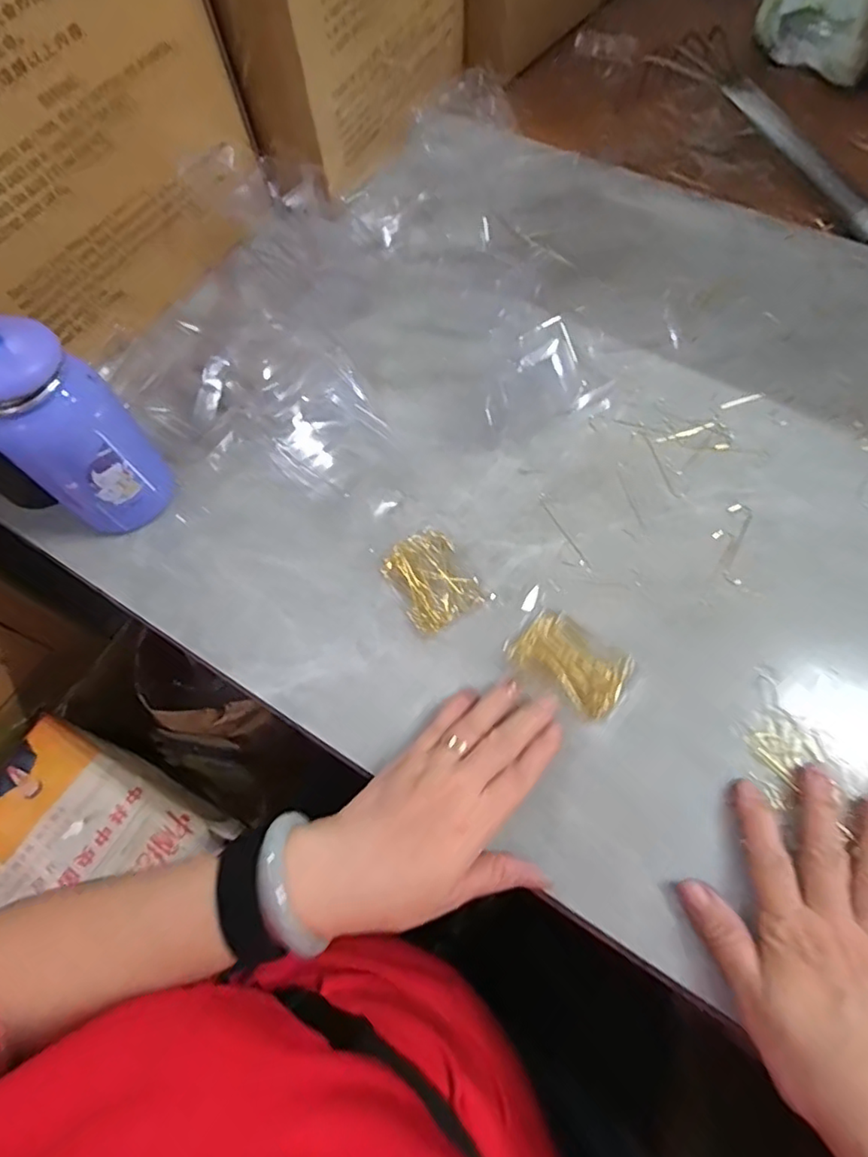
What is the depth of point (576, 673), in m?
0.377
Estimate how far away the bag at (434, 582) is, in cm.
41.0
